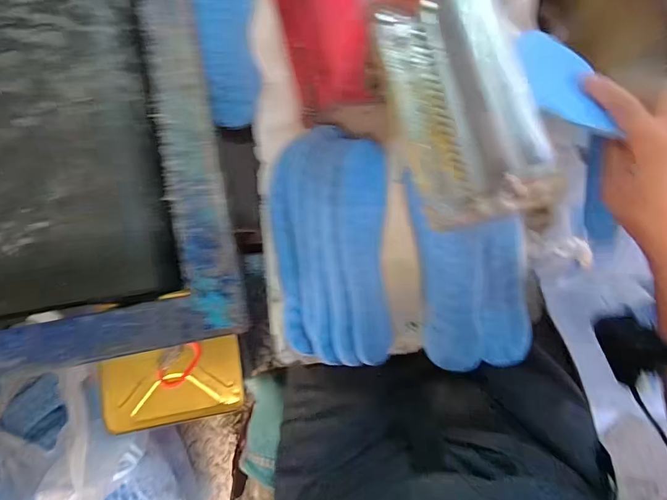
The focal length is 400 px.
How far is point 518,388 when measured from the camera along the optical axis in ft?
1.65

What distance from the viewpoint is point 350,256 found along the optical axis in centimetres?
44.7

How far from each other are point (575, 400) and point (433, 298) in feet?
0.79

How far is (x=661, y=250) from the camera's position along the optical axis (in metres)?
0.32

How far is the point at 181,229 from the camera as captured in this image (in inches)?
14.11

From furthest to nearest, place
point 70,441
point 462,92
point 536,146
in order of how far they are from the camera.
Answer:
point 70,441, point 462,92, point 536,146

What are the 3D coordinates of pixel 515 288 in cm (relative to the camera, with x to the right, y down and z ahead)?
(21.8, 4.6, 47.6)

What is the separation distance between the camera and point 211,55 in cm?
47.3

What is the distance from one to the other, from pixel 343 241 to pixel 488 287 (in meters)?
0.18

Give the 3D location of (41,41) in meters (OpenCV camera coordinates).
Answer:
(-0.273, -0.195, 0.371)

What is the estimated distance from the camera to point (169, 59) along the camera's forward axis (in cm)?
37.4

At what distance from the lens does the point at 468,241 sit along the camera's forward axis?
0.47 m

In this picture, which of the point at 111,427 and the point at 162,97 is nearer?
the point at 162,97

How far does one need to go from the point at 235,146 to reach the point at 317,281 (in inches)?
7.76

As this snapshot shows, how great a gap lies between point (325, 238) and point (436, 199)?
0.16 m

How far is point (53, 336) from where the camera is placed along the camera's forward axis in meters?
0.34

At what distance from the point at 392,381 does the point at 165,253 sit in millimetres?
314

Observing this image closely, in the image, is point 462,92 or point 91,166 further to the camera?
point 91,166

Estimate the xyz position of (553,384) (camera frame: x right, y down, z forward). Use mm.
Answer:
(287, 175, 518)

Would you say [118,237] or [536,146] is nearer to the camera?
[536,146]

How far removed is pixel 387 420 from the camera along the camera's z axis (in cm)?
46.1

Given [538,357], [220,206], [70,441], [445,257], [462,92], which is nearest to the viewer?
[462,92]

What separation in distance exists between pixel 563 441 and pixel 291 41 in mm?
582
